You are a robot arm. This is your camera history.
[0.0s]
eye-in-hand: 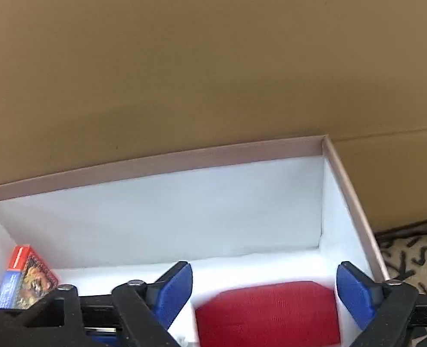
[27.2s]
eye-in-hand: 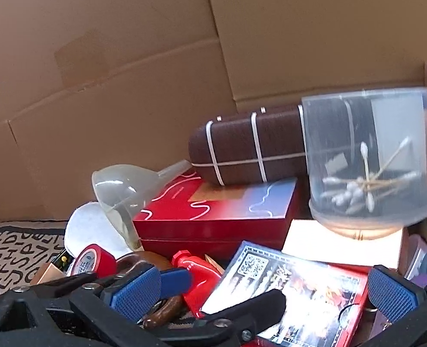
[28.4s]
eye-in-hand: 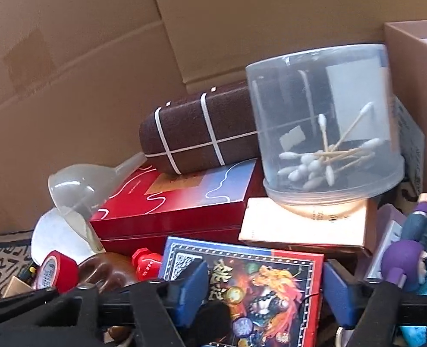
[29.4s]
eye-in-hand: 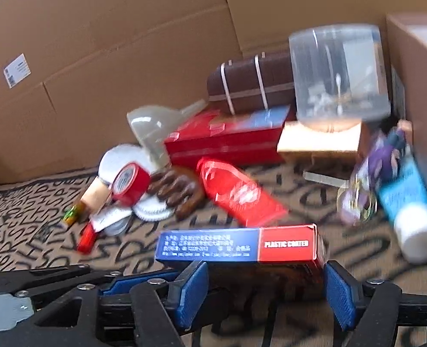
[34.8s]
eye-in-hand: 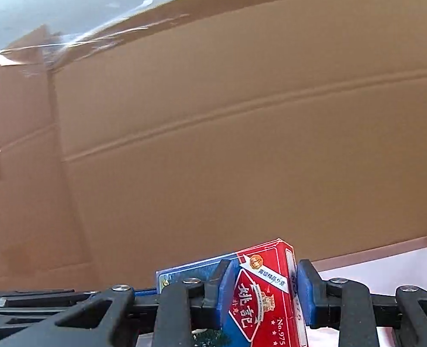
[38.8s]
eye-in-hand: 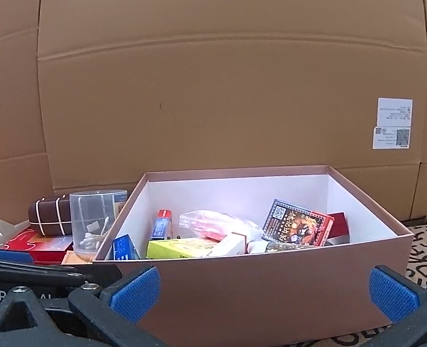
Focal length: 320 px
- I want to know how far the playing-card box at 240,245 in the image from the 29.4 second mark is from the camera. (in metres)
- around 0.141 meters
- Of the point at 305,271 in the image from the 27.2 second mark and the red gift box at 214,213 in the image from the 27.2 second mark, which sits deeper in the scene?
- the red gift box at 214,213 in the image from the 27.2 second mark
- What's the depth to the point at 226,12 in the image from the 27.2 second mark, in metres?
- around 0.266 meters
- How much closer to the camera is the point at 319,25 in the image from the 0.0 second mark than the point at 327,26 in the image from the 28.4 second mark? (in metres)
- 0.065 meters
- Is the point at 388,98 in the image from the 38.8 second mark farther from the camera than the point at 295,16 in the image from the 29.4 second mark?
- yes
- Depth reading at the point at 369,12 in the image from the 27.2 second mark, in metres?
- around 0.222 meters
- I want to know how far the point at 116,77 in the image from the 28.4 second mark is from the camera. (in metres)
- around 0.293 meters
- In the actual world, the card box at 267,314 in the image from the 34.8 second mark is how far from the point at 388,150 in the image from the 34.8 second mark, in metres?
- around 0.306 meters
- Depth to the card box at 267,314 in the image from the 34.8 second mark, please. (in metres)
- around 0.127 meters
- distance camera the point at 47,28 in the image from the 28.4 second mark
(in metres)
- around 0.277 meters
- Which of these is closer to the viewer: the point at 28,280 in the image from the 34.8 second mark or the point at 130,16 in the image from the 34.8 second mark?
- the point at 130,16 in the image from the 34.8 second mark
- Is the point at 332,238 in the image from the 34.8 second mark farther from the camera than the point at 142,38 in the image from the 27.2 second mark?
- yes
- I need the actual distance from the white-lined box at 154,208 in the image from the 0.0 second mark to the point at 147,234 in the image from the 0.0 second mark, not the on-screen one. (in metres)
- around 0.032 meters
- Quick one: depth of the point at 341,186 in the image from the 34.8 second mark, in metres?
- around 0.368 meters
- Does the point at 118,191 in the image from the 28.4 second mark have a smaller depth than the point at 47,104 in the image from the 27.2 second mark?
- yes
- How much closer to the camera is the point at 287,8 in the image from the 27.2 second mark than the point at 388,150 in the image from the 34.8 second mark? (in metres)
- 0.105 meters
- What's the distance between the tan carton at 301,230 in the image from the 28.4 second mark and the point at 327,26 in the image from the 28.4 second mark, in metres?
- around 0.165 meters
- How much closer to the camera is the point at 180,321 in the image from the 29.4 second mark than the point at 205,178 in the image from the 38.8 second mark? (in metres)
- 0.425 meters
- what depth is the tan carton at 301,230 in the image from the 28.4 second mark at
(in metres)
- around 0.178 meters
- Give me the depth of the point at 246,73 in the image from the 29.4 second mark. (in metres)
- around 0.344 meters
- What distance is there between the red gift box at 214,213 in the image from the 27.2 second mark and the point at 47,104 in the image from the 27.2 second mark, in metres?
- around 0.274 meters
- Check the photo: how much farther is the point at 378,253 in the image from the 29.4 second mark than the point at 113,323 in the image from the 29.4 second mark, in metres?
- around 0.102 meters
